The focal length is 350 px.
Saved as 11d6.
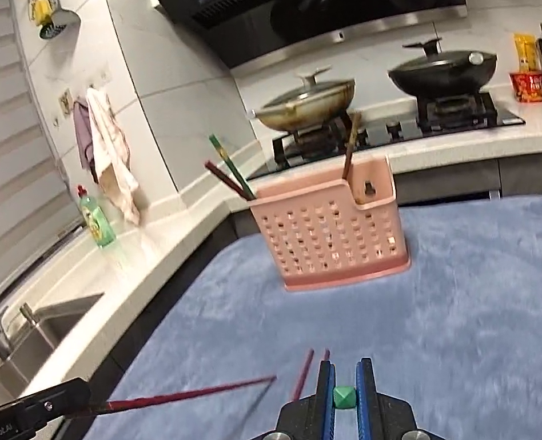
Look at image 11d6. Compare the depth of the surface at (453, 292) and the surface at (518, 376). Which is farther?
The surface at (453, 292) is the more distant one.
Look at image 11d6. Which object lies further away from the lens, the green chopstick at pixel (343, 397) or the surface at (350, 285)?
The surface at (350, 285), it's more distant.
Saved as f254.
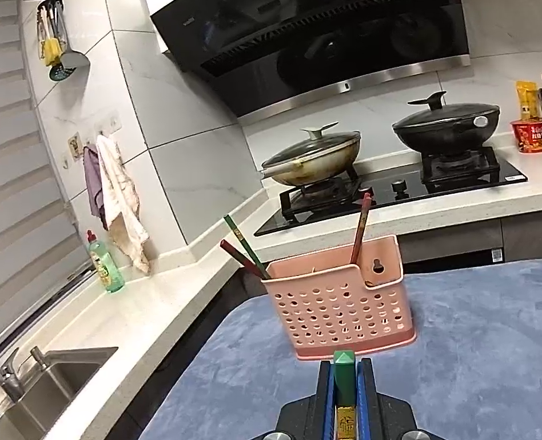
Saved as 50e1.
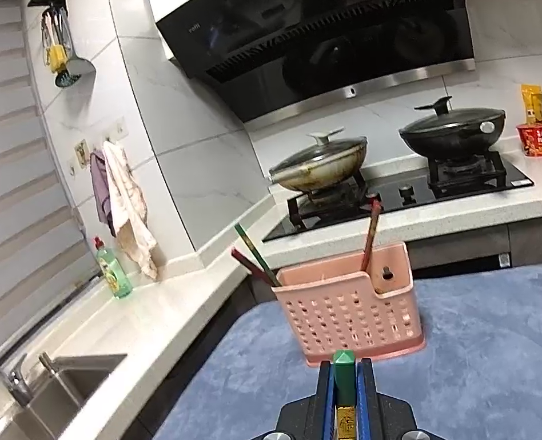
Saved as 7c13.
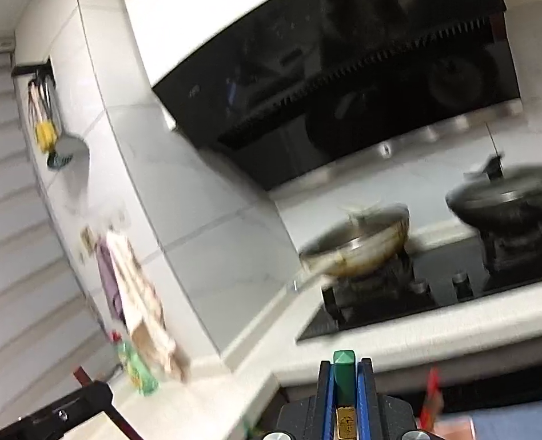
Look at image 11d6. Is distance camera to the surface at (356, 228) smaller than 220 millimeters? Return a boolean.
False
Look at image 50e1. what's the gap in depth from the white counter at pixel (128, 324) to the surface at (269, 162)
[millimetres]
About 623 millimeters further away.
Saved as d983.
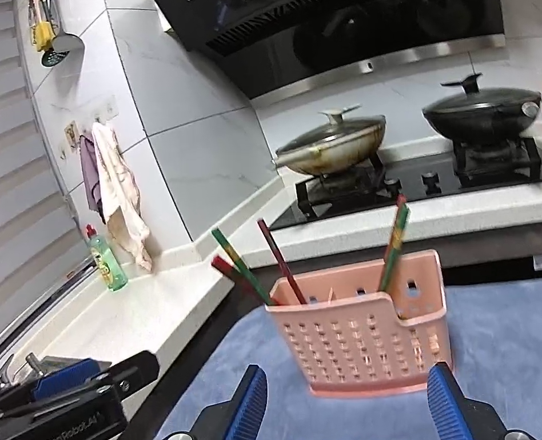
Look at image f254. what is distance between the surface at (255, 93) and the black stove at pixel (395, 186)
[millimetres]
About 672 millimeters.
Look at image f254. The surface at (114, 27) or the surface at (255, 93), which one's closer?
The surface at (114, 27) is nearer.
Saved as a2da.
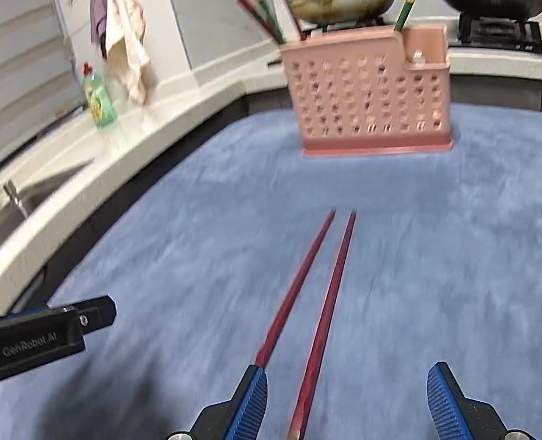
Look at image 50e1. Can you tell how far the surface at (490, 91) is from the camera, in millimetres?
Around 1047 millimeters.
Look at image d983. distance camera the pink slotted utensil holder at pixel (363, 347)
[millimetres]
It's 344 millimeters away.
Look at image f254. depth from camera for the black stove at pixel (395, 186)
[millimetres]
About 878 millimeters.
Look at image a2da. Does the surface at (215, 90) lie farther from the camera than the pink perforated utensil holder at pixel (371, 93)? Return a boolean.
True
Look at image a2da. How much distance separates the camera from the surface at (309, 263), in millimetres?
Somewhere near 270 millimeters.
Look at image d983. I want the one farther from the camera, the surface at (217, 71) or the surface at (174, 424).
The surface at (217, 71), I'd say.
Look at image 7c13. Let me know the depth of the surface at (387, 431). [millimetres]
Approximately 72 millimeters.
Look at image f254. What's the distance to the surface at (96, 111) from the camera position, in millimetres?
The surface at (96, 111) sits about 969 millimeters away.
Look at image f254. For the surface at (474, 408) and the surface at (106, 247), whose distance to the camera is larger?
The farther one is the surface at (106, 247).
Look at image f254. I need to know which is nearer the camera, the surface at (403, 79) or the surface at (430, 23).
the surface at (430, 23)
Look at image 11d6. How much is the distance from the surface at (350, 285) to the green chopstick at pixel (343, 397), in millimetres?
That's roughly 368 millimeters.
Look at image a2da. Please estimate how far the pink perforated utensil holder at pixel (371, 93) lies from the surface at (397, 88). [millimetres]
Close to 30 millimeters.
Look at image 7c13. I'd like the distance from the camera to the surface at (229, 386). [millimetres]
The surface at (229, 386) sits about 787 millimeters away.
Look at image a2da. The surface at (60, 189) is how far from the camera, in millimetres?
Maybe 533 millimeters.
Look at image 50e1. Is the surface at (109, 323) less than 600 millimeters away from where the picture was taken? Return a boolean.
False
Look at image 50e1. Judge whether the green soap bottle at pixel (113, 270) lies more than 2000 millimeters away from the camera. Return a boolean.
False
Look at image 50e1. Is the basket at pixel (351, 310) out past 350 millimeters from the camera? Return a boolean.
True
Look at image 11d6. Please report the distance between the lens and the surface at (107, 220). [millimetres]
Depth: 1144 millimeters.
